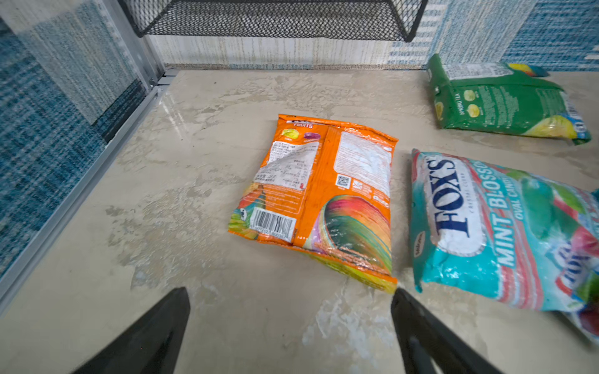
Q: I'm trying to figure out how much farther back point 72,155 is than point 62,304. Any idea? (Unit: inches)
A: 4.8 inches
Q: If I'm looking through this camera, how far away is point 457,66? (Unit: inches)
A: 11.5 inches
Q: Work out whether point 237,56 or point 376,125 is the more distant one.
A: point 237,56
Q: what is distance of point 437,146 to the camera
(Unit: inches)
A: 9.7 inches
